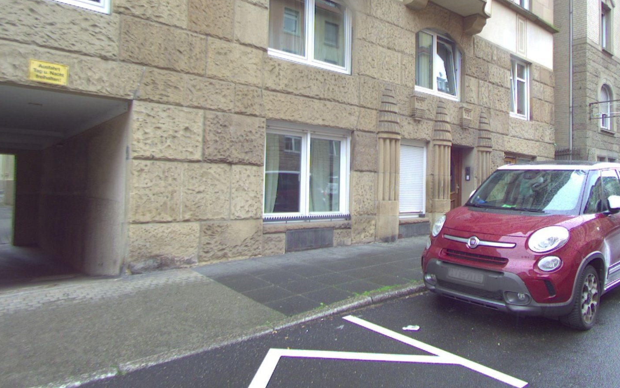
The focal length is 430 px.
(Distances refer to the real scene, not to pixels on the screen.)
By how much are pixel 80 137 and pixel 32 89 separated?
315cm

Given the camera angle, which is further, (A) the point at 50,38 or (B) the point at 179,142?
(B) the point at 179,142

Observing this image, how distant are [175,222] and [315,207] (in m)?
3.10

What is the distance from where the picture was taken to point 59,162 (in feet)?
34.7

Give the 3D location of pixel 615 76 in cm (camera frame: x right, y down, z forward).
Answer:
(1291, -474, 1738)

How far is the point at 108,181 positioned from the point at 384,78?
18.0ft

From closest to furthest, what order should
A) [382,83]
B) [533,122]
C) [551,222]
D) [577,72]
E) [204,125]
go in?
[551,222] < [204,125] < [382,83] < [533,122] < [577,72]

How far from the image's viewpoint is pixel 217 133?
6.70 meters

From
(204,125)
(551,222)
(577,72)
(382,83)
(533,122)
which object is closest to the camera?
(551,222)

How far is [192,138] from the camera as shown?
6.47 meters

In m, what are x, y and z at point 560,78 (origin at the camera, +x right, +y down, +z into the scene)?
(10.01, -4.44, 16.59)

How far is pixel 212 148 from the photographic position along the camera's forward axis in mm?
6637

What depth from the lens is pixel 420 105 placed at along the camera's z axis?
372 inches

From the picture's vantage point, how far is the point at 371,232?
8.75 m

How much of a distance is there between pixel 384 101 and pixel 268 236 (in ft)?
12.0

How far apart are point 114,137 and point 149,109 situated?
106 cm

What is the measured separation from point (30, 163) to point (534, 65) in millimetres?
15487

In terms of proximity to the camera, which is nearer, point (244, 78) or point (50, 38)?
point (50, 38)

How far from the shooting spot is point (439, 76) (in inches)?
430

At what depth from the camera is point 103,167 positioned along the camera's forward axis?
285 inches

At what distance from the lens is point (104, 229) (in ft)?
23.2

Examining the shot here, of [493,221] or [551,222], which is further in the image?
[493,221]

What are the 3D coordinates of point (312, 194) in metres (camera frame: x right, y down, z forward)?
(0.05, 0.00, 8.84)
